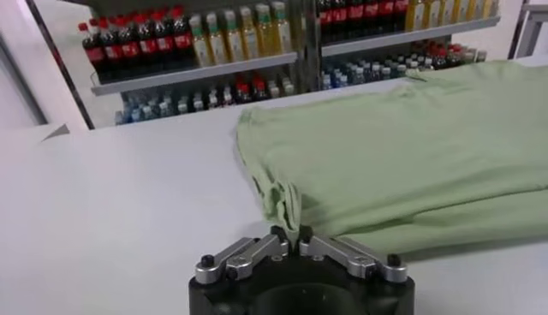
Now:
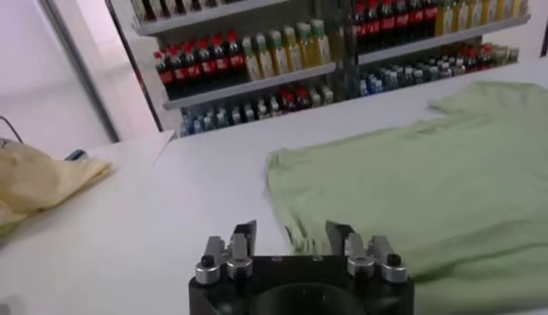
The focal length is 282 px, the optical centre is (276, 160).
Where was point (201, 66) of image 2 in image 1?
[139, 45]
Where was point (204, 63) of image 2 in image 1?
[142, 42]
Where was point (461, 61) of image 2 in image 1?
[429, 60]
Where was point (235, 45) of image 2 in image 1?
[180, 23]
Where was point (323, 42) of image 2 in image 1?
[283, 27]
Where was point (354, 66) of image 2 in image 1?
[317, 58]
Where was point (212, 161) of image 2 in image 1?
[82, 174]
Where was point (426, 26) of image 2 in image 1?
[396, 18]
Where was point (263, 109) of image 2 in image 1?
[213, 100]
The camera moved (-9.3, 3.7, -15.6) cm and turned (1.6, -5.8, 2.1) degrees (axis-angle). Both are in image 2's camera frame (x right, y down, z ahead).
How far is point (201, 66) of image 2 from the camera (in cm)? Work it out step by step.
Same point in image 1: (139, 45)
Lens distortion: small
Corrected for the turn = (139, 45) rotated by (-1.6, 5.8, -2.1) degrees = (170, 63)
Shift in x = 170 - 201 = -31 px
Pixels from centre = 170 - 276 = -106 px
Depth = (focal length * move right - pixels from centre * move ahead) / shift = (282 * (-9.3) - (-106) * (-15.6)) / (-31) = (-2622.6 - 1653.6) / (-31) = -4276.2 / (-31) = 137.9 cm
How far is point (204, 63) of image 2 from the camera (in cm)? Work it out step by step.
Same point in image 1: (142, 42)
Lens distortion: small
Corrected for the turn = (142, 42) rotated by (-1.6, 5.8, -2.1) degrees = (173, 60)
Shift in x = 173 - 204 = -31 px
Pixels from centre = 173 - 276 = -103 px
Depth = (focal length * move right - pixels from centre * move ahead) / shift = (282 * (-9.3) - (-103) * (-15.6)) / (-31) = (-2622.6 - 1606.8) / (-31) = -4229.4 / (-31) = 136.4 cm
